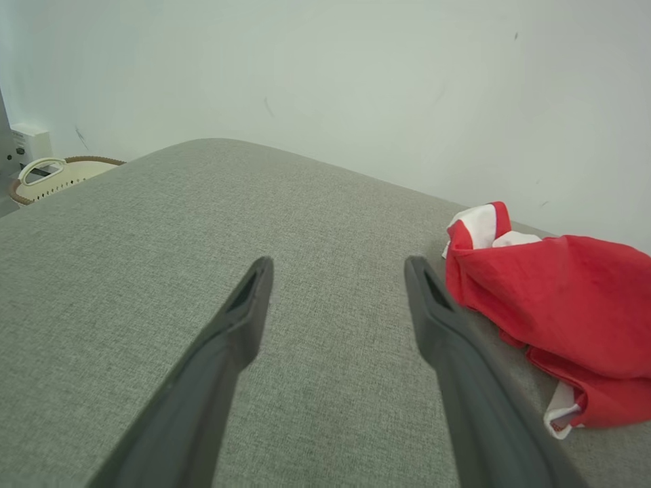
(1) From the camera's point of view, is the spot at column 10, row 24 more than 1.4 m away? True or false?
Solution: False.
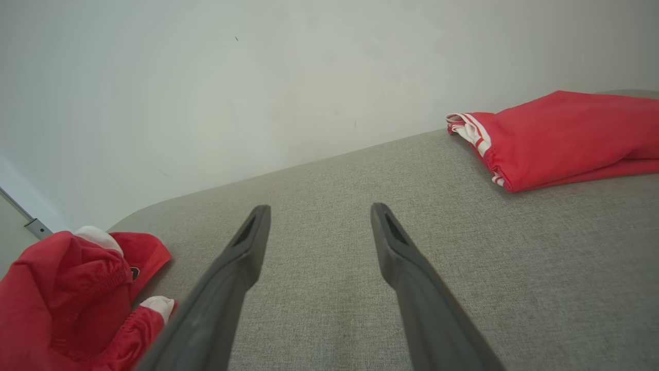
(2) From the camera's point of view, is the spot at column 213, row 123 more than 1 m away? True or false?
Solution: False.
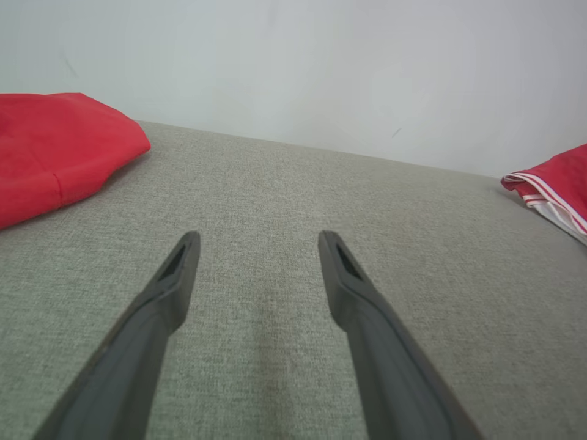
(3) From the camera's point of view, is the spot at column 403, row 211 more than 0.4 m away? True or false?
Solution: False.
